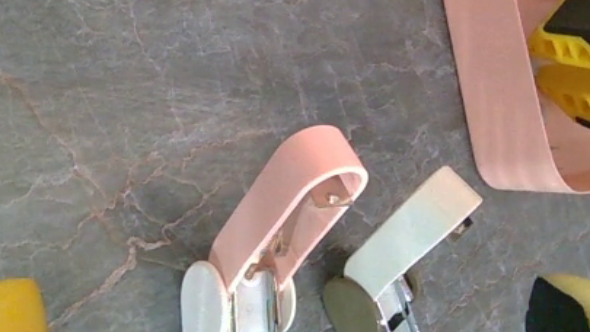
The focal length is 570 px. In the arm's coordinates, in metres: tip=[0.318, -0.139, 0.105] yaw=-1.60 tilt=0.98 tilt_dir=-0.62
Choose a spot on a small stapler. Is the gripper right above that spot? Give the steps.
Small stapler: pixel (369, 303)
Spot straight below the gripper: (79, 295)
Gap right in the image ≈ 0.091 m
Gap up in the image ≈ -0.004 m
Image right, in the arm's axes = (cos(yaw), sin(yaw)) = (cos(-1.60), sin(-1.60)) = (-0.029, -1.000)
Image up, in the arm's axes = (-sin(yaw), cos(yaw)) = (1.000, -0.029)
Move = gap right × image right + gap up × image up = 0.091 × (-0.029, -1.000) + (-0.004) × (1.000, -0.029) = (-0.007, -0.091) m
Goal = tip + move = (0.318, -0.139) + (-0.007, -0.091) = (0.311, -0.230) m
Length of the move = √((-0.007)² + (-0.091)²) = 0.091 m
Lined up (within 0.02 m)? 0.091 ≥ 0.02, so no
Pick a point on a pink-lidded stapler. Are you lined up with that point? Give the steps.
Pink-lidded stapler: pixel (236, 296)
Spot straight below the gripper: (79, 295)
Gap right in the image ≈ 0.040 m
Gap up in the image ≈ -0.001 m
Image right, in the arm's axes = (cos(yaw), sin(yaw)) = (cos(-1.60), sin(-1.60)) = (-0.029, -1.000)
Image up, in the arm's axes = (-sin(yaw), cos(yaw)) = (1.000, -0.029)
Move = gap right × image right + gap up × image up = 0.040 × (-0.029, -1.000) + (-0.001) × (1.000, -0.029) = (-0.002, -0.040) m
Goal = tip + move = (0.318, -0.139) + (-0.002, -0.040) = (0.316, -0.179) m
Length of the move = √((-0.002)² + (-0.040)²) = 0.040 m
Lined up (within 0.02 m)? 0.040 ≥ 0.02, so no
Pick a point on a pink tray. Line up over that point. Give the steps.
Pink tray: pixel (528, 147)
Spot straight below the gripper: (79, 295)
Gap right in the image ≈ 0.189 m
Gap up in the image ≈ 0.061 m
Image right, in the arm's axes = (cos(yaw), sin(yaw)) = (cos(-1.60), sin(-1.60)) = (-0.029, -1.000)
Image up, in the arm's axes = (-sin(yaw), cos(yaw)) = (1.000, -0.029)
Move = gap right × image right + gap up × image up = 0.189 × (-0.029, -1.000) + 0.061 × (1.000, -0.029) = (0.056, -0.191) m
Goal = tip + move = (0.318, -0.139) + (0.056, -0.191) = (0.374, -0.330) m
Length of the move = √(0.056² + (-0.191)²) = 0.199 m
Lined up before moving (within 0.02 m)? 0.199 ≥ 0.02, so no
